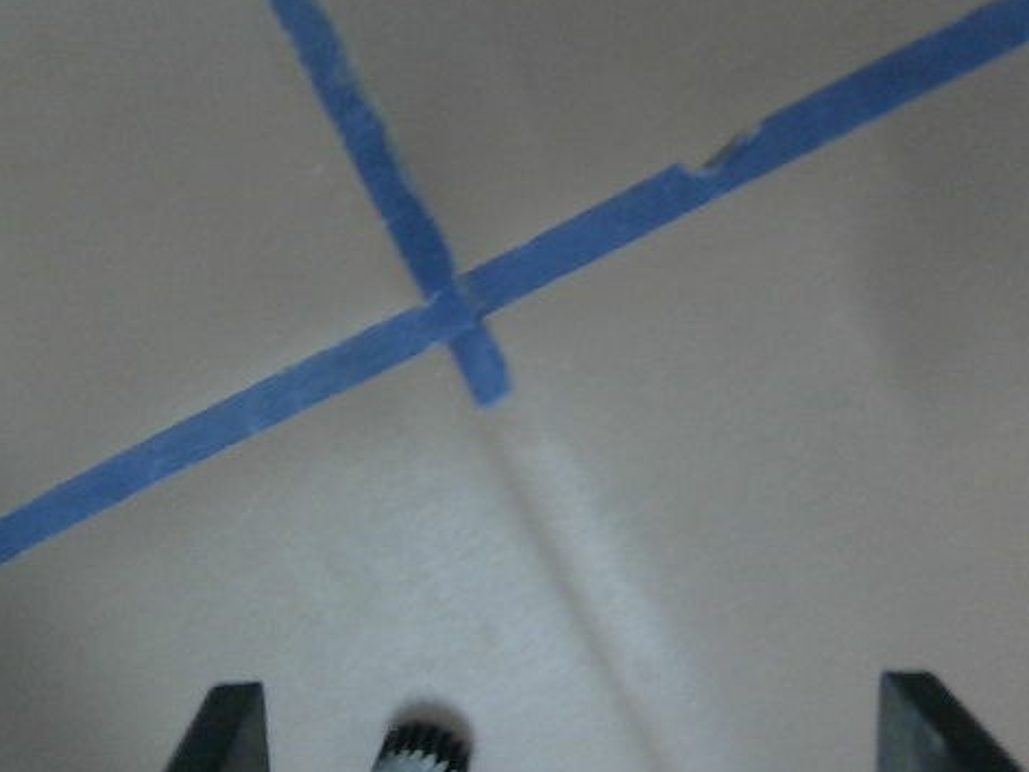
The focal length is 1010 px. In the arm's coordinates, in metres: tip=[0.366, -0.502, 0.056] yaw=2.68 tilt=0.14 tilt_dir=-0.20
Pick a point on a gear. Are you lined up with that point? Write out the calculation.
Gear: pixel (421, 768)
Where the gripper would land: (584, 556)
Error right in the picture ≈ -0.037 m
Error up in the picture ≈ -0.051 m
Picture right, in the arm's axes = (cos(yaw), sin(yaw)) = (cos(2.68), sin(2.68)) = (-0.895, 0.445)
Picture up, in the arm's axes = (-sin(yaw), cos(yaw)) = (-0.445, -0.895)
Move = error right × picture right + error up × picture up = -0.037 × (-0.895, 0.445) + (-0.051) × (-0.445, -0.895) = (0.056, 0.029) m
Goal = tip + move = (0.366, -0.502) + (0.056, 0.029) = (0.422, -0.473) m
Distance to move = √(0.056² + 0.029²) = 0.063 m
Lined up (within 0.02 m)? 0.063 ≥ 0.02, so no
